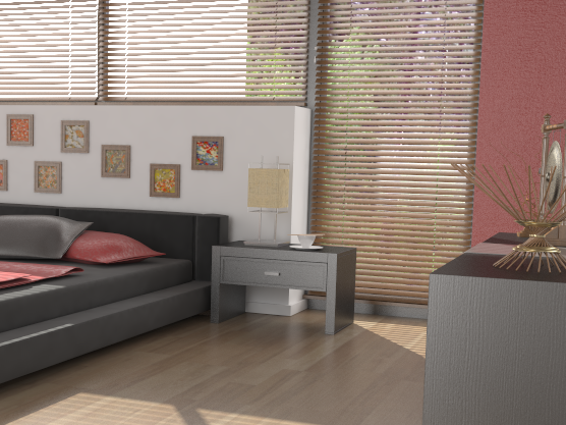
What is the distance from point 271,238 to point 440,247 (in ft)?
3.17

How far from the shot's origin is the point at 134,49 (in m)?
5.77

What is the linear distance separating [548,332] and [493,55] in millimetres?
2917

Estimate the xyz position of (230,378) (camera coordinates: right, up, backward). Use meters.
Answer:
(-0.21, -0.67, -3.64)

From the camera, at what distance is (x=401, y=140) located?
525cm

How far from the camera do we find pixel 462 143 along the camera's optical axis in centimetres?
513

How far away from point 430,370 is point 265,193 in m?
2.67

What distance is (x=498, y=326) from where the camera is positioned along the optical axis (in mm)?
2268

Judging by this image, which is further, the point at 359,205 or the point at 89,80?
the point at 89,80

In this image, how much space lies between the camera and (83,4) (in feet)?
19.3

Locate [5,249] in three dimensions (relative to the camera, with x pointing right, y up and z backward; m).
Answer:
(-1.50, -0.20, -4.82)

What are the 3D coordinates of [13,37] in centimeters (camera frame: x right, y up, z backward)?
(-181, 118, -605)

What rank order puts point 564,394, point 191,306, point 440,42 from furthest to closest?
point 440,42 → point 191,306 → point 564,394

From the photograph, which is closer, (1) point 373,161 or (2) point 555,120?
(2) point 555,120

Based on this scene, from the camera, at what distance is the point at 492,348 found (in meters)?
2.27

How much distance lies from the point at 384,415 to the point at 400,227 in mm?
2193

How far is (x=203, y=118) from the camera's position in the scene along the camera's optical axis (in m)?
5.33

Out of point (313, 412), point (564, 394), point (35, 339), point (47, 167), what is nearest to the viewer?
point (564, 394)

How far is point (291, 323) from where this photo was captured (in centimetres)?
495

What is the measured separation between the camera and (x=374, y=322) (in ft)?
16.7

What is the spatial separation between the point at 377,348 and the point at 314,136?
154 cm

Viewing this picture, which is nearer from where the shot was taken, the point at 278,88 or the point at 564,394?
the point at 564,394

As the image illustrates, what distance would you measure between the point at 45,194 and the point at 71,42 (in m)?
1.05
